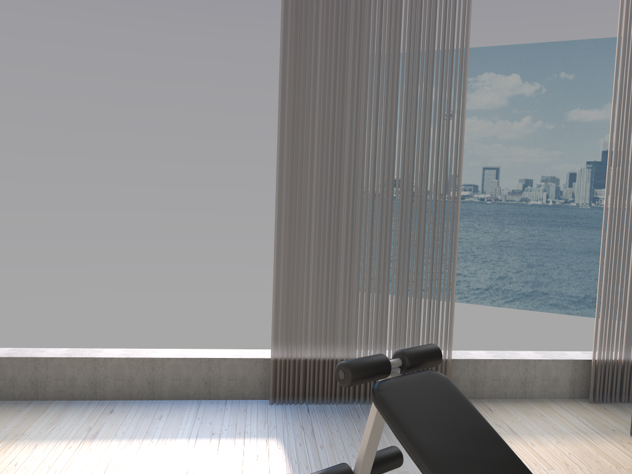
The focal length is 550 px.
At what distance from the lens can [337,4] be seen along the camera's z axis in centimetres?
314

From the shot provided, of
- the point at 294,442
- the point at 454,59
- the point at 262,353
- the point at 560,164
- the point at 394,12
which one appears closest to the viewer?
the point at 294,442

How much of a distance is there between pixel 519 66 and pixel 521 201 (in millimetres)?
7439

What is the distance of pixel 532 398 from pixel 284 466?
183 cm

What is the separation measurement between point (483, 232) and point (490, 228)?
497mm

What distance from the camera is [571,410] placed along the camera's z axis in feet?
11.0

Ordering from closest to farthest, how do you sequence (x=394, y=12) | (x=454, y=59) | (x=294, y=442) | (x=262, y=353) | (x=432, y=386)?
(x=432, y=386) < (x=294, y=442) < (x=394, y=12) < (x=262, y=353) < (x=454, y=59)

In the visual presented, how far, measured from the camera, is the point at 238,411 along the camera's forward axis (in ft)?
10.4

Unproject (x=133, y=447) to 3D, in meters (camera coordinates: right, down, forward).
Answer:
(-0.90, 1.03, 2.68)

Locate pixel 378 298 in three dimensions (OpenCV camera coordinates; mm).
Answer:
(380, 373, 3323)

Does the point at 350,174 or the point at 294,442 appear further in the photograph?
the point at 350,174

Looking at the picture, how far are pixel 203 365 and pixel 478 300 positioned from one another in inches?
1198

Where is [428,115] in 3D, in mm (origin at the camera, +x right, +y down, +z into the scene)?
(660, -715, 3225)

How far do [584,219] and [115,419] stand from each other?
30554 mm

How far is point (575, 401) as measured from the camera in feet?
11.5

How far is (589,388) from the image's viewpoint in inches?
140

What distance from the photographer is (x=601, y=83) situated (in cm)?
2858

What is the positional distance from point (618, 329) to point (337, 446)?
1993 mm

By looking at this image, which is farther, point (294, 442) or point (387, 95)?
point (387, 95)

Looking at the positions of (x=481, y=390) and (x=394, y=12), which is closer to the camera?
(x=394, y=12)

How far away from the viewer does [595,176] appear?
28937mm

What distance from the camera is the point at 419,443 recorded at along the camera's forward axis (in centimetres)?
156

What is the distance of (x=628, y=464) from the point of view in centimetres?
269
